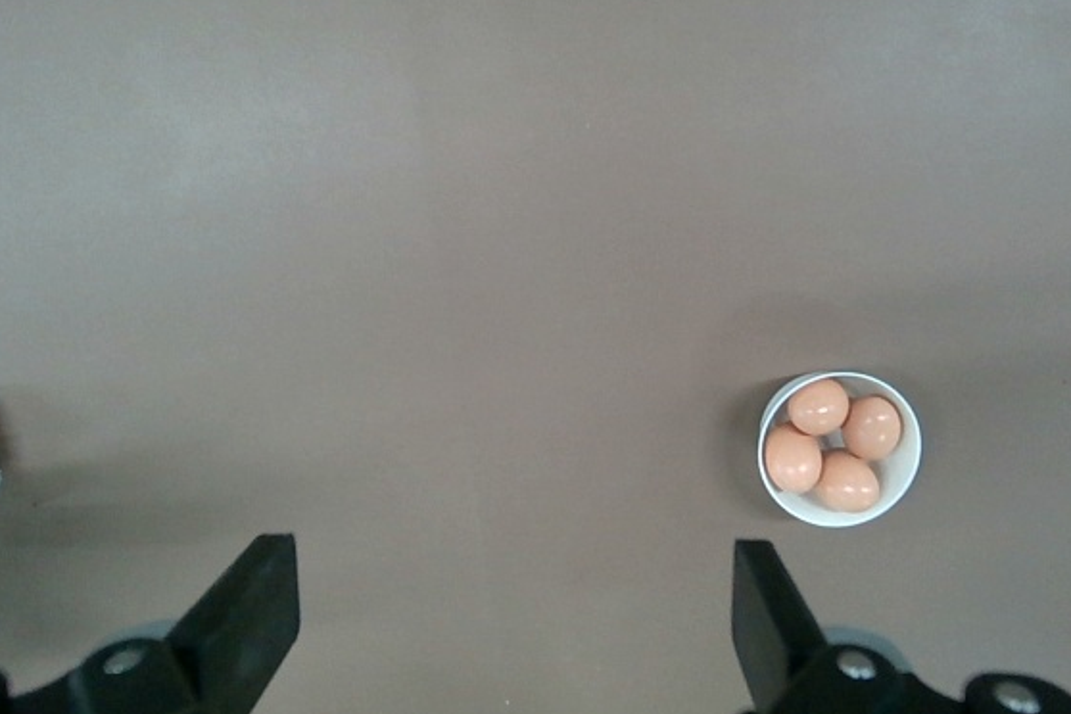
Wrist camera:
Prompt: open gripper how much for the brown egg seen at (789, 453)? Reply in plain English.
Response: Width-wise, the brown egg seen at (789, 453) comes in at 3.9 cm.

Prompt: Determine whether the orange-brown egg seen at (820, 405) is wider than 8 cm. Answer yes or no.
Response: no

